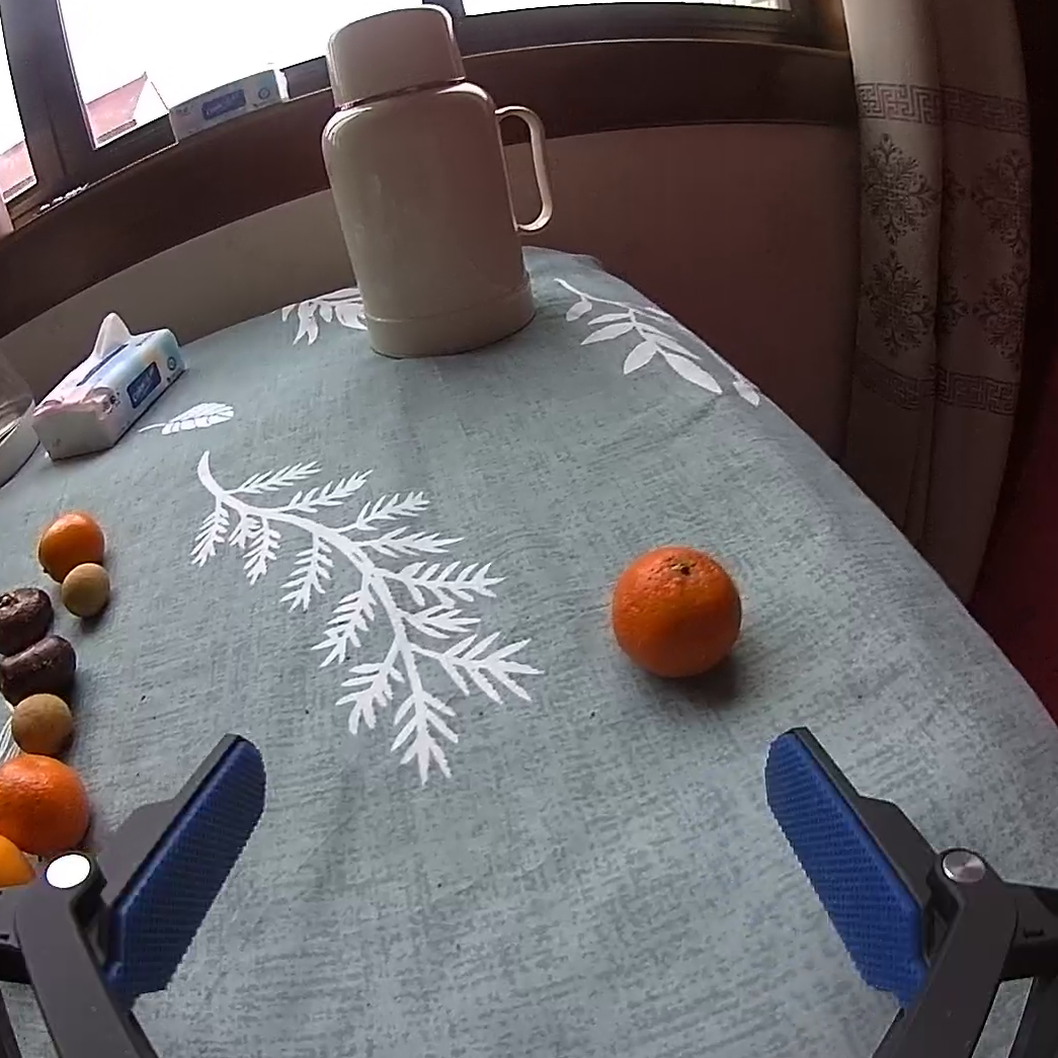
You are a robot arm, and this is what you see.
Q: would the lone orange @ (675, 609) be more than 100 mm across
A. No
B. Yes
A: A. No
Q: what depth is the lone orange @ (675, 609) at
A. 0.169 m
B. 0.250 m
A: A. 0.169 m
